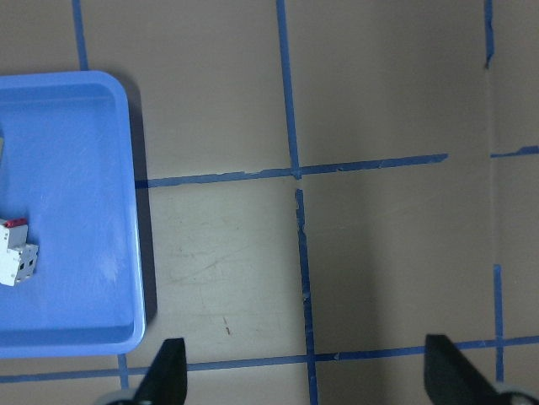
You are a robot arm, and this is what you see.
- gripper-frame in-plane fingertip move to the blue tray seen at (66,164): Left: 26 cm and up: 7 cm.
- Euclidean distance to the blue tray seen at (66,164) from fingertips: 42 cm.
